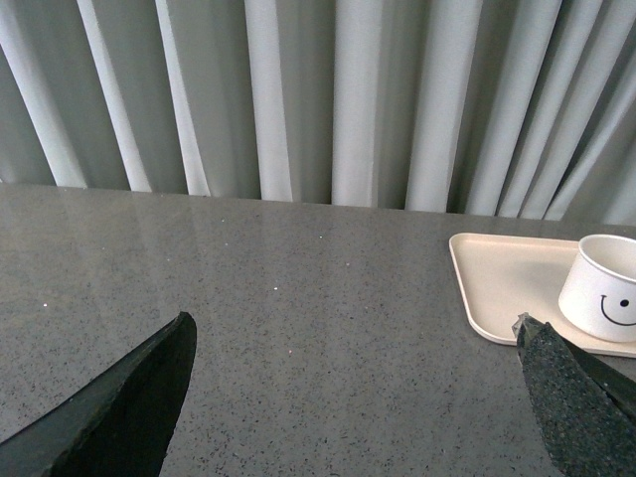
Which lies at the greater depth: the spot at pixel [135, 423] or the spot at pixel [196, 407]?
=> The spot at pixel [196, 407].
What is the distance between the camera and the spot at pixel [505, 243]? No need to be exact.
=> Roughly 599 mm.
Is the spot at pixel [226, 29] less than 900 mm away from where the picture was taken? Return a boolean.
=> True
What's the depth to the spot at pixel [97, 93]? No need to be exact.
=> Roughly 679 mm.
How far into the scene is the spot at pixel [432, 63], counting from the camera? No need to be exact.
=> Roughly 569 mm.
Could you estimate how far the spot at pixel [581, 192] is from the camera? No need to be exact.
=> Roughly 648 mm.
